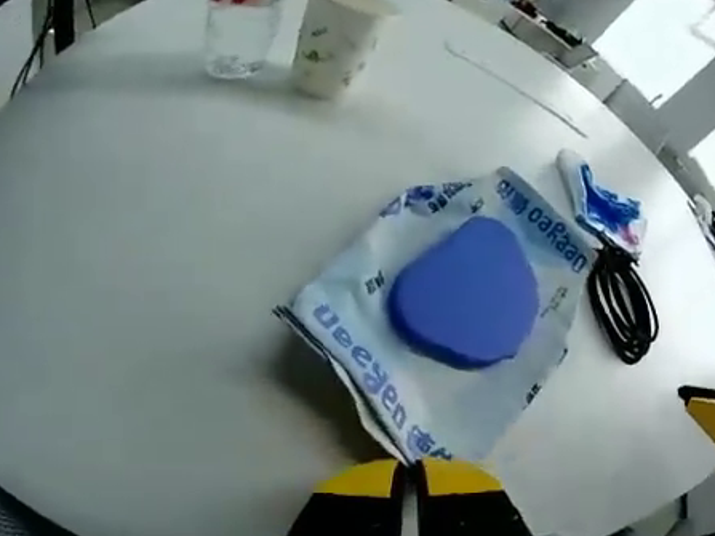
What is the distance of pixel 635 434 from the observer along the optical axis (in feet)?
0.563

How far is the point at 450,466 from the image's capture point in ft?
0.296

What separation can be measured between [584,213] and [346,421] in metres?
0.301

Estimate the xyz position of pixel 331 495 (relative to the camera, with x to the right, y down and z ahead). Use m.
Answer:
(-0.009, 0.062, 0.079)

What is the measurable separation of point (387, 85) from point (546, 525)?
0.356m

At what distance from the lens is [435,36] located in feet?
1.451

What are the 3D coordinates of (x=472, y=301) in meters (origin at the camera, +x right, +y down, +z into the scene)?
(0.058, 0.016, 0.163)

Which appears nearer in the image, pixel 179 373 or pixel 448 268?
pixel 179 373

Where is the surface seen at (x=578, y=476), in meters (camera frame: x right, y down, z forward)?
(0.130, 0.123, 0.141)

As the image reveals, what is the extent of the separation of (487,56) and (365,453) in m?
0.614

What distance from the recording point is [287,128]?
0.207m

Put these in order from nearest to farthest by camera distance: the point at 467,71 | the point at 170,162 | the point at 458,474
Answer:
the point at 458,474 → the point at 170,162 → the point at 467,71

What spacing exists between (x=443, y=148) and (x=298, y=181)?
130 mm

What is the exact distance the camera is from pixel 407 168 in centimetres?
22.3

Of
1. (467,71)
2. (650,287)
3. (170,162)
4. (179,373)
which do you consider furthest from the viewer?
(467,71)

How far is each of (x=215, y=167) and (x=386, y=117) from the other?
0.139m

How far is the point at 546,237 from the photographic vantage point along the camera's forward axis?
0.210 metres

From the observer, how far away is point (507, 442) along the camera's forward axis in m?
0.143

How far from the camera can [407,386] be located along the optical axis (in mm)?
135

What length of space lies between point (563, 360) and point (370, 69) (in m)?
0.302

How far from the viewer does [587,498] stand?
134mm

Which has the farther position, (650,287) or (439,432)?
(650,287)

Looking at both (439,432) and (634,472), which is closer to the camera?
(439,432)
